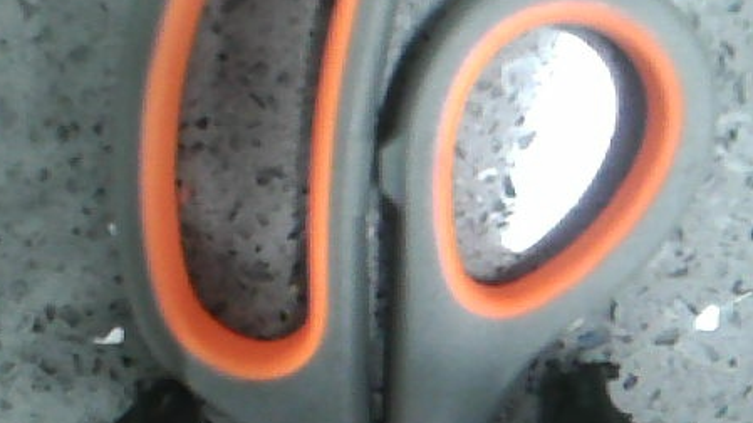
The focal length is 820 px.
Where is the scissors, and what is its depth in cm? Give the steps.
Pixel: (463, 331)
Opposite edges: (120, 101), (542, 346)
Span in pixels = sqrt((542 - 120)**2 + (346 - 101)**2) = 488 px
Actual span ~ 6.8 cm
Depth = focal length * actual span / span in pixels = 820 * 6.8 / 488 = 11.4 cm
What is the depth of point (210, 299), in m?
0.122
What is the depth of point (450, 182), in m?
0.113
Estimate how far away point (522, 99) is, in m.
0.118
